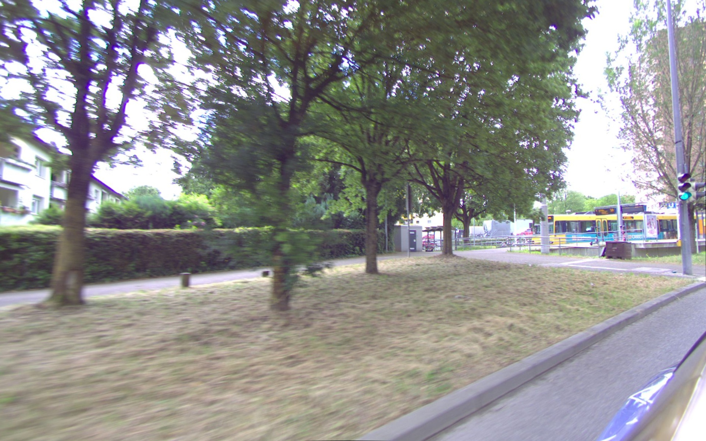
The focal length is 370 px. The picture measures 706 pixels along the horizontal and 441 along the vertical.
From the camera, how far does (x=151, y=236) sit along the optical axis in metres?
11.8

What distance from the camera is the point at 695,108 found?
17.1 meters

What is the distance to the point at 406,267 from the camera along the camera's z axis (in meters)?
11.2

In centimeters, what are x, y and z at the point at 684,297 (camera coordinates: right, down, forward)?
(669, 155, 727)

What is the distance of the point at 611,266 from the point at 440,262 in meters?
6.15

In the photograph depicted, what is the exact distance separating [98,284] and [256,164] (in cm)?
816

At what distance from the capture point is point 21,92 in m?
5.23

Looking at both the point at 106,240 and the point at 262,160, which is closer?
the point at 262,160

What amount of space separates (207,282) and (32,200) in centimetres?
2391

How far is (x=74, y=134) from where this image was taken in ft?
20.2

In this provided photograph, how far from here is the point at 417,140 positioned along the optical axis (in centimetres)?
613

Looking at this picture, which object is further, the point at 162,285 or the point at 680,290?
the point at 162,285

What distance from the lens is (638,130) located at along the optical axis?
58.0ft

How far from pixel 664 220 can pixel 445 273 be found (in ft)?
127

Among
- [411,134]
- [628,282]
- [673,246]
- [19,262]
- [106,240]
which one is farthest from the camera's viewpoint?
[673,246]

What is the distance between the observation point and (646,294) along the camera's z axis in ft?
23.5

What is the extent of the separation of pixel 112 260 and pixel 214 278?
326 cm

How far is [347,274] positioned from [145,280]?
6.15 meters

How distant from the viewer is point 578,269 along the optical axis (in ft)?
37.1

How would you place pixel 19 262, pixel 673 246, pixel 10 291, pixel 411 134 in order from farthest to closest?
pixel 673 246, pixel 19 262, pixel 10 291, pixel 411 134

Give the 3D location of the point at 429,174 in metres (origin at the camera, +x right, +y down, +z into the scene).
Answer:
(3.78, -1.88, 17.04)

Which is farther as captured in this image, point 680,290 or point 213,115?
point 680,290

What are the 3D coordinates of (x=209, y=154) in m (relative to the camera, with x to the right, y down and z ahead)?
(-1.58, -0.68, 4.16)
